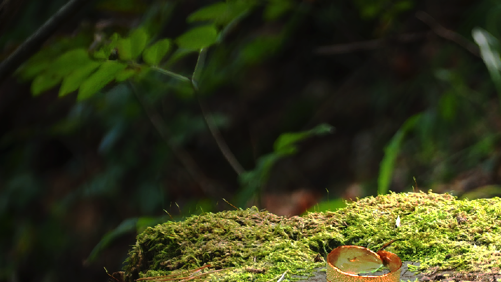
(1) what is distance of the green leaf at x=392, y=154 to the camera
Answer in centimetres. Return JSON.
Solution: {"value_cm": 38.4}
